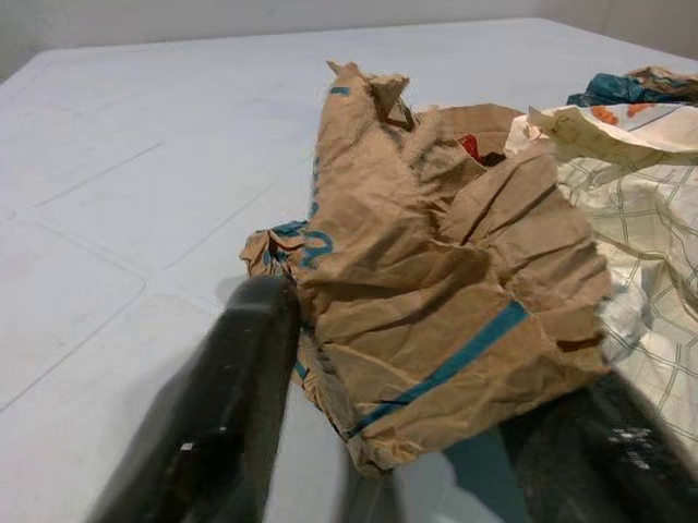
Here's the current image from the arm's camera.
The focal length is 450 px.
Input: How far does the camera sit from the spot at x=630, y=147 in cm?
Output: About 13.8 centimeters.
Input: Tell me the distance between the camera and the spot at x=124, y=309. Answer in cm.
Output: About 18.0 centimeters.
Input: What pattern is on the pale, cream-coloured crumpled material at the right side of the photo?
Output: A grid of thin lines
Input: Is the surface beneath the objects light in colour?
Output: Yes, the surface is white or very pale.
Input: closer one? the crumpled brown paper bag at x=436, y=295 / the spot at x=320, y=493
Output: The crumpled brown paper bag at x=436, y=295.
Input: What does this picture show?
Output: Dark gripper fingers are at a torn, crumpled piece of brown paper with blue markings above a white surface, with other crumpled material to the right.
Input: From the viewpoint of this shot, is the spot at x=438, y=213 under 13 centimeters away? Reply YES or NO.
Output: YES.
